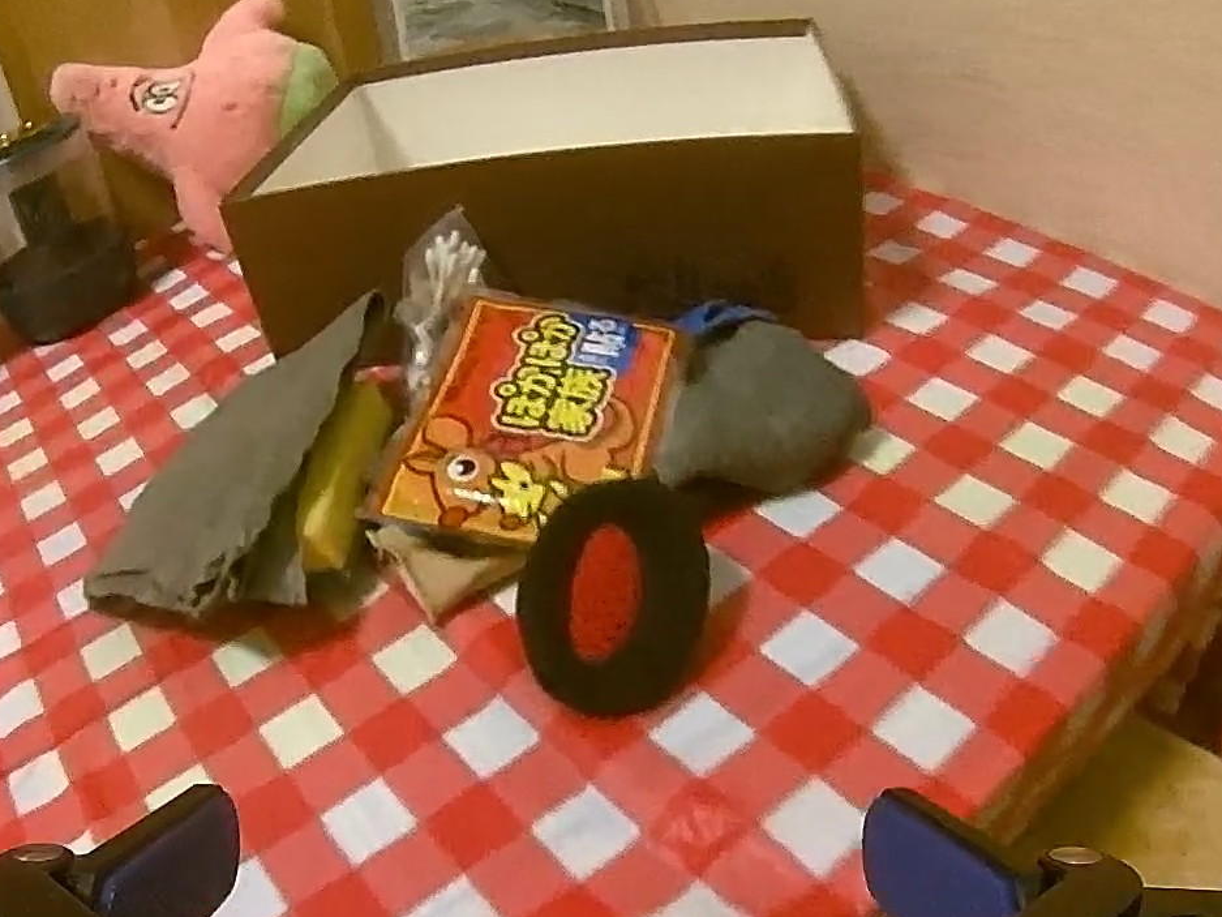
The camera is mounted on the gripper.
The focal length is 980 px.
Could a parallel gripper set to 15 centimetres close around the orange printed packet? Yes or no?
Yes
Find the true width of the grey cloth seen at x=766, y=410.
Approximately 7.7 centimetres
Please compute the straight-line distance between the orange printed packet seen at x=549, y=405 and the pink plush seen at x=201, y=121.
Approximately 46.7 centimetres
